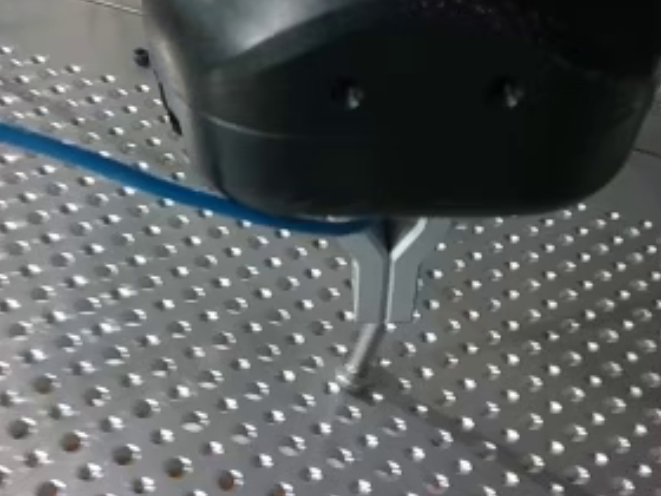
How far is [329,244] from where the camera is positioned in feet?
1.177

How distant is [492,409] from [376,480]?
0.068 metres

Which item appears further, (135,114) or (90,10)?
(90,10)

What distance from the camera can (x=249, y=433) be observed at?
0.285m

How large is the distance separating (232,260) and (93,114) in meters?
0.124

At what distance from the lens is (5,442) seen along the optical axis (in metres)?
0.263

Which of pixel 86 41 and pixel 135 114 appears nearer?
pixel 135 114

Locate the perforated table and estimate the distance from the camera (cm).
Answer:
[57,409], 27.7 cm

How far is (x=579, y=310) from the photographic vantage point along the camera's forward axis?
36.3 cm

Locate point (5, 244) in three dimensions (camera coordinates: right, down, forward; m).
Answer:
(-0.145, -0.002, 0.322)

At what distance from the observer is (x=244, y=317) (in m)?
0.320

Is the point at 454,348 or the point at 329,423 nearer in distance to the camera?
the point at 329,423

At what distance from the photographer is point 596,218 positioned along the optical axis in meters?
0.415

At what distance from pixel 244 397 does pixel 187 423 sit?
0.081ft

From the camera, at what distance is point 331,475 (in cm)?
27.7

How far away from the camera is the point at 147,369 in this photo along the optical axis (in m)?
0.294

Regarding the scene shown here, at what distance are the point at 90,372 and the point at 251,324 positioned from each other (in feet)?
0.230

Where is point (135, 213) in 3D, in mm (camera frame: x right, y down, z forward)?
(-95, -17, 351)
